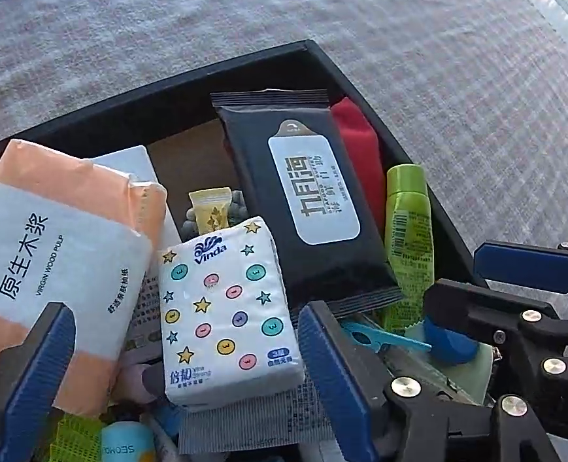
How far away from the viewer does the spot at (498, 374) sit in millimeters? -> 246mm
The spot at (478, 120) to the spot at (378, 38), how far in millimeters? -> 142mm
Camera distance of the spot at (378, 38) in millimeters? -> 399mm
Quick sanity check: the spot at (265, 187) more than 400mm out from the camera? True or false? -> false
Which one is closer to the lens, the spot at (478, 120) or the spot at (29, 106), in this image? -> the spot at (29, 106)
need distance the spot at (265, 187) to the spot at (29, 106)
Answer in millimeters. -> 193mm
the camera and the spot at (394, 213) more than 400mm apart? True or false? -> false
